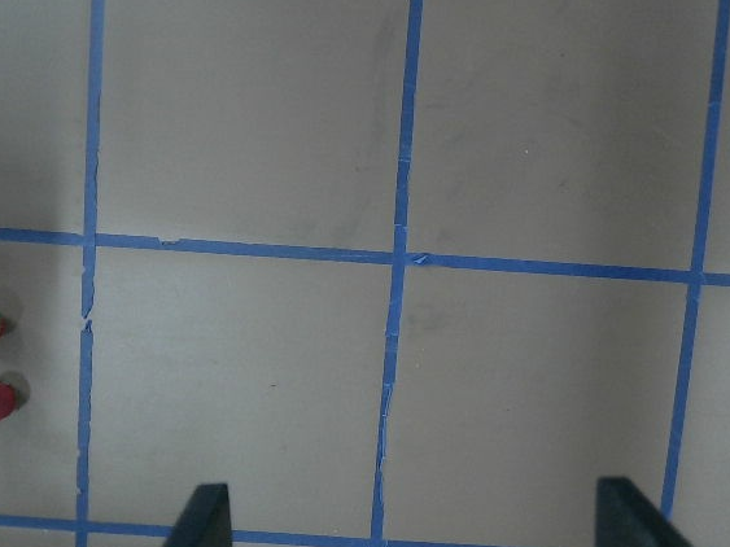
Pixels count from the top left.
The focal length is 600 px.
In the actual world, the point at column 36, row 30 is how far from the point at column 112, row 437, in centimetres? No need to be exact.
=> 33 centimeters
Give me the direct distance from the point at column 687, row 504 to the point at column 562, row 71. (Unit: centimetres) No need to be exact.
=> 37 centimeters
How much distance separates the camera from the point at column 687, row 504, in centimetres? No need to be exact.
=> 50 centimeters
What depth would a depth sensor at the camera report for the point at column 355, row 163, in centimetres? No need to be exact.
=> 47 centimeters
What is the depth value of the point at column 381, row 11, in centimetres? No need to be exact.
=> 46 centimeters
i need the depth for the point at column 582, row 507
(Unit: centimetres) No need to be exact.
=> 50 centimeters
